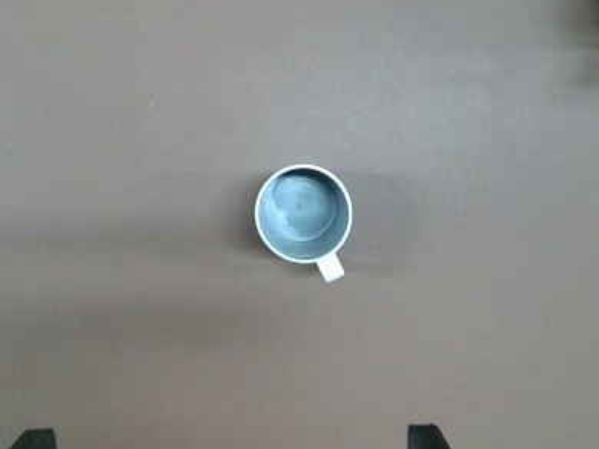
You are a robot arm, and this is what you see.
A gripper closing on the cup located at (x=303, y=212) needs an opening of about 9.2 centimetres.
